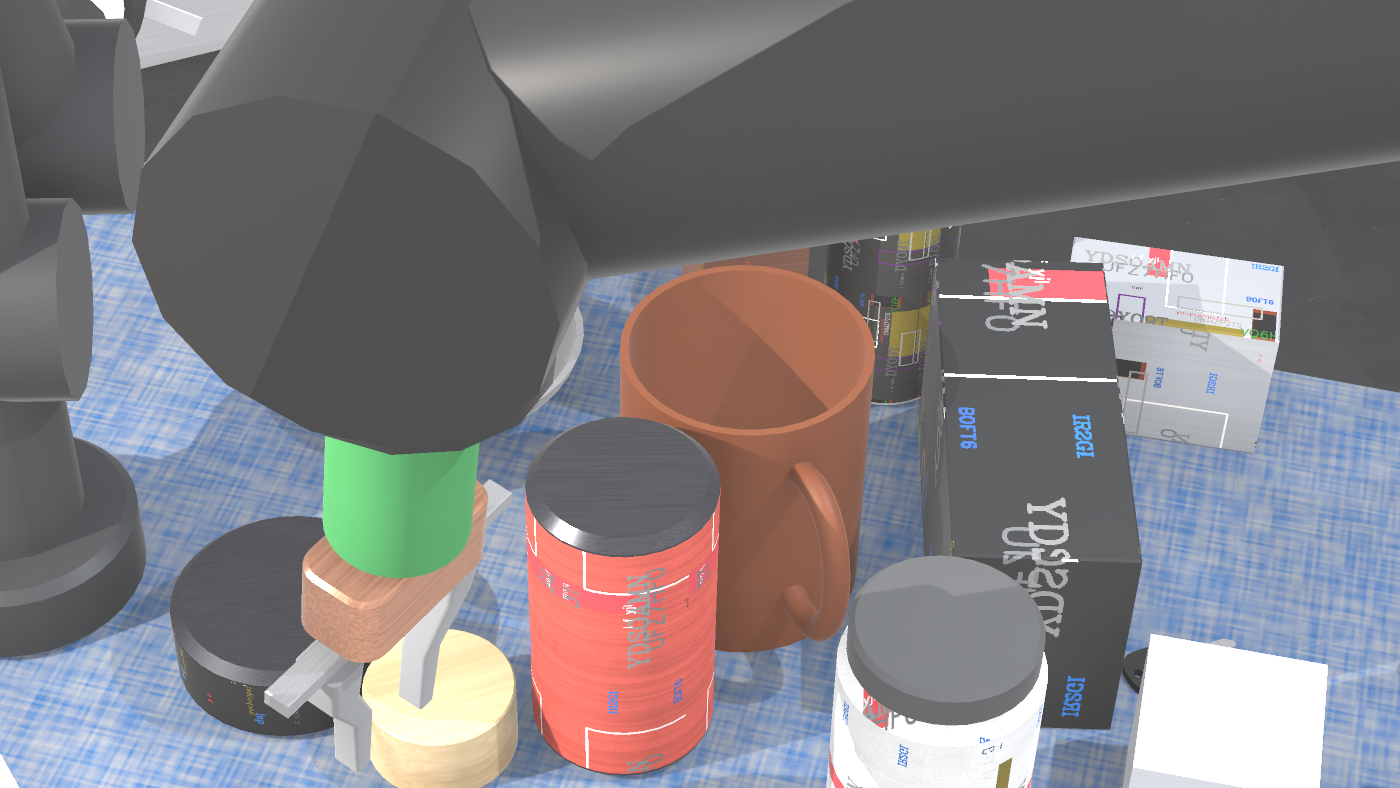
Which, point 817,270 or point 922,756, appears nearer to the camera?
point 922,756

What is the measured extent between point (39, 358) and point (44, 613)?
0.119 m

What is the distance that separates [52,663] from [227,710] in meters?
0.079

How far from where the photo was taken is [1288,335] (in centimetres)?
248.6

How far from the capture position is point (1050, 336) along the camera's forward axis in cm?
100.1

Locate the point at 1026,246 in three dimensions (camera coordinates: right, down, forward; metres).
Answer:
(0.315, -0.142, 2.574)

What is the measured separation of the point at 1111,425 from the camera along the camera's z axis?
3.169 ft

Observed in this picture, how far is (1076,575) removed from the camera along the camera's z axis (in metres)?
0.922

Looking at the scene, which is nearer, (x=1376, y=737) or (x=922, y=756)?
(x=922, y=756)

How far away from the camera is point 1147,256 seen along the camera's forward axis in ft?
3.546

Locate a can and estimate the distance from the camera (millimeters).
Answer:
(622,593), 888 millimeters

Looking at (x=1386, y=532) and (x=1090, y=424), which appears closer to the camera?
(x=1090, y=424)

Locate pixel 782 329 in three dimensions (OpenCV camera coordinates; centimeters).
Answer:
(3.1, -2.4, 100.7)

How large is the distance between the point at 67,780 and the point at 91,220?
318 millimetres

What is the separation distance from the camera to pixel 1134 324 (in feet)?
3.456

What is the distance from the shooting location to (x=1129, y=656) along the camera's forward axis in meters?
1.000

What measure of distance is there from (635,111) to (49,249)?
1.287 feet

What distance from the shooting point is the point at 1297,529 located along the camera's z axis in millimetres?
1056

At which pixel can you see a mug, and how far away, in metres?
(771,478), 0.941 metres
